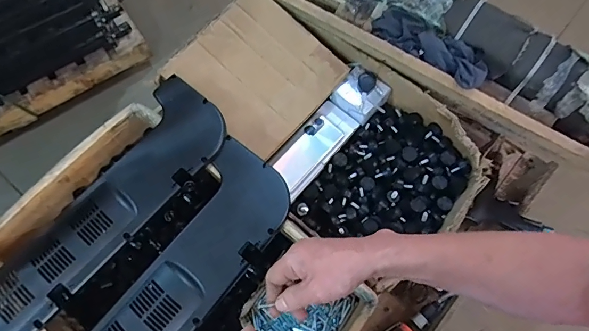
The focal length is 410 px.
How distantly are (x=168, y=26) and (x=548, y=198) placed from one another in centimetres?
175.1

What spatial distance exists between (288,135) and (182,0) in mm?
1493

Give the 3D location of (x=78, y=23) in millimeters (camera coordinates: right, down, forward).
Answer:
(-780, -515, 1477)

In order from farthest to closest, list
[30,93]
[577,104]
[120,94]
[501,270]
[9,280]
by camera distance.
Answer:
[120,94] → [30,93] → [577,104] → [9,280] → [501,270]

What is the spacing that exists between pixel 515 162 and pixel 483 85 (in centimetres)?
26.7

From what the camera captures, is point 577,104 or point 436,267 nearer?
point 436,267

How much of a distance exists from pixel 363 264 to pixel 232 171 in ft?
0.927

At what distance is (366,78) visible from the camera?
0.790 meters

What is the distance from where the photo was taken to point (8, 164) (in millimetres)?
1639

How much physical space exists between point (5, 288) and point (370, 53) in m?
0.709

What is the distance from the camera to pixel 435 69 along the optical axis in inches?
28.57

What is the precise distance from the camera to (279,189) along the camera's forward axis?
25.08 inches

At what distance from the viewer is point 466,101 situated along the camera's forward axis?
0.742 m

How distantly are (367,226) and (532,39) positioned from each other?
0.455m

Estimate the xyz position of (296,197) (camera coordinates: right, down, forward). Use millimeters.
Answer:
(3, 59, 765)

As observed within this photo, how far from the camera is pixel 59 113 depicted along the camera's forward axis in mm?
1646

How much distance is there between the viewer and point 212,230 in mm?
625

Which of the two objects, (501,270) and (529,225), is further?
(529,225)

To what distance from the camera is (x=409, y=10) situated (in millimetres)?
778

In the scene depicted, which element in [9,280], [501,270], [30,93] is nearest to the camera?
[501,270]

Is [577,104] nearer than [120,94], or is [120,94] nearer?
[577,104]

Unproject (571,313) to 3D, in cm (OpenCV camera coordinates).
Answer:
(27.6, 14.7, 40.8)

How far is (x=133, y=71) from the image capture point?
167.1 centimetres
